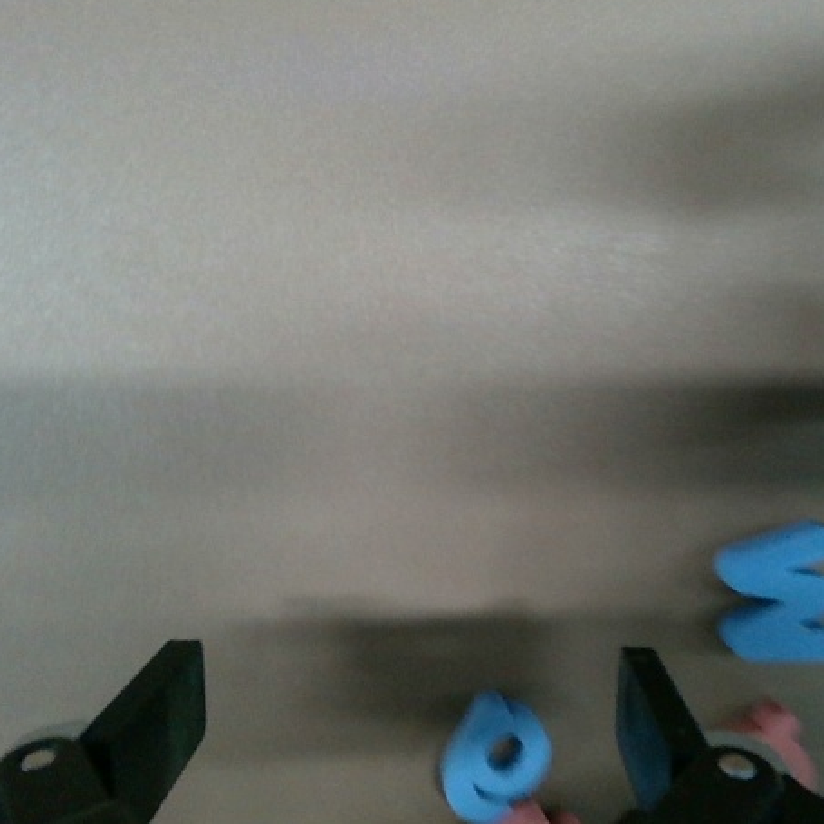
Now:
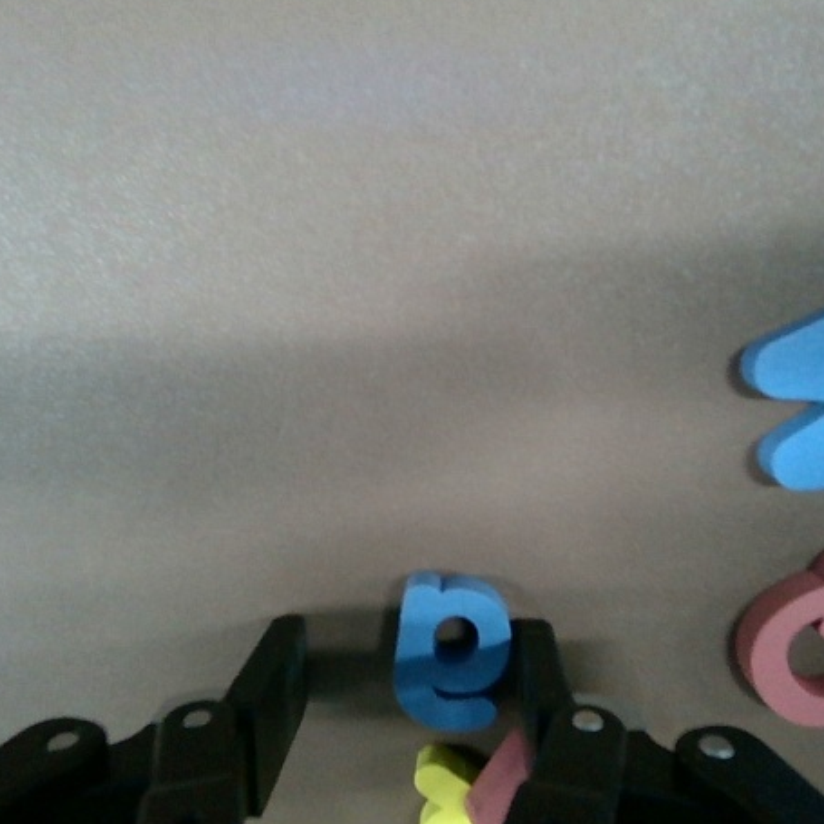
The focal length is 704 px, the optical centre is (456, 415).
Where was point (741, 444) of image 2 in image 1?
[709, 619]
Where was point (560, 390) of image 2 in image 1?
[585, 563]
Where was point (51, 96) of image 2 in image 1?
[247, 299]
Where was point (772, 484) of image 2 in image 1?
[728, 651]
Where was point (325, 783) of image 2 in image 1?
out of view
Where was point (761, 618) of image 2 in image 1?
hidden
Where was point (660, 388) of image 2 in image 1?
[656, 571]
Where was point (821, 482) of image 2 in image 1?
[764, 656]
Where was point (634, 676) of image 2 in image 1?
[609, 790]
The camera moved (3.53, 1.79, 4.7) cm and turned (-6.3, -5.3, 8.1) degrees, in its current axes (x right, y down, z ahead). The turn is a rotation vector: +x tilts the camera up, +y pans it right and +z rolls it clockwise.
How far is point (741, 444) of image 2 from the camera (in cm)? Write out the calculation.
Match in image 1: (709, 619)
Lens distortion: small
Corrected for the turn = (709, 619) rotated by (6.3, 5.3, -8.1) degrees = (800, 501)
Disparity in x = 800 - 741 = 59 px
Pixels from centre = 800 - 456 = 344 px
Depth = (focal length * move right - pixels from centre * move ahead) / disparity = (704 * 3.53 - 344 * 4.7) / 59 = (2485.12 - 1616.8) / 59 = 868.32 / 59 = 14.7 cm
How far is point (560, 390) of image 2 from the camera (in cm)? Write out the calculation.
Match in image 1: (585, 563)
Lens distortion: small
Corrected for the turn = (585, 563) rotated by (6.3, 5.3, -8.1) degrees = (665, 462)
Disparity in x = 665 - 560 = 105 px
Pixels from centre = 665 - 456 = 209 px
Depth = (focal length * move right - pixels from centre * move ahead) / disparity = (704 * 3.53 - 209 * 4.7) / 105 = (2485.12 - 982.3) / 105 = 1502.82 / 105 = 14.3 cm
